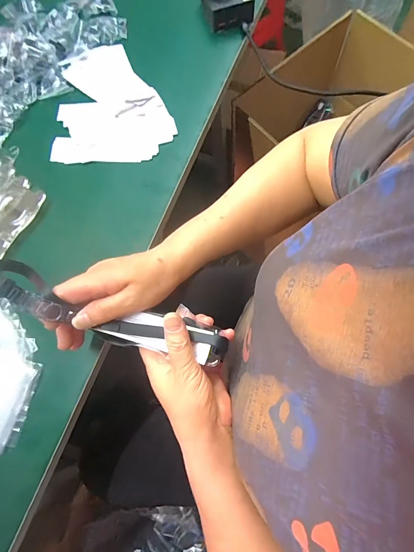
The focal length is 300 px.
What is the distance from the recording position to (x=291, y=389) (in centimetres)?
21.6

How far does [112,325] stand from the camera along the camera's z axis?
0.315 m

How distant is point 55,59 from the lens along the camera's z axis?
0.517 metres

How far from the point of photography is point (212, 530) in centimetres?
25.8

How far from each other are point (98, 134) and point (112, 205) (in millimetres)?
104

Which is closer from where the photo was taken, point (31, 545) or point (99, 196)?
point (99, 196)

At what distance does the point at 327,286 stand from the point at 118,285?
195mm

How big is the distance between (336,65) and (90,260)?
0.849m

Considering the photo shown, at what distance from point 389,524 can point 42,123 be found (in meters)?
0.611

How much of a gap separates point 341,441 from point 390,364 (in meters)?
0.058

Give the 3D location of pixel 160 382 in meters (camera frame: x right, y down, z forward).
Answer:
(-0.046, 0.108, 0.294)

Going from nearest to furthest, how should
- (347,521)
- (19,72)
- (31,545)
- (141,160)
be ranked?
(347,521) → (141,160) → (19,72) → (31,545)

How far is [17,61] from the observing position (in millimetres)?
513

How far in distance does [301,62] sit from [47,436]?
1117 mm

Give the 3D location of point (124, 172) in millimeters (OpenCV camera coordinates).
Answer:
(-121, -151, 472)

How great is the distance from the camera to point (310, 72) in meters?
0.884

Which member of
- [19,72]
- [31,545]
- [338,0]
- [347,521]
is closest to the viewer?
[347,521]

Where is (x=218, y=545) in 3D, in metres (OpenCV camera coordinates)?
(0.011, 0.247, 0.253)

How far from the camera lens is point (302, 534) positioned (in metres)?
0.170

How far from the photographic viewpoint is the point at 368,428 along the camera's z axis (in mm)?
153

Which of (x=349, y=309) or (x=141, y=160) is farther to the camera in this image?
(x=141, y=160)

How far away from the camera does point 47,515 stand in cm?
61.3

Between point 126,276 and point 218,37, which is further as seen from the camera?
point 218,37
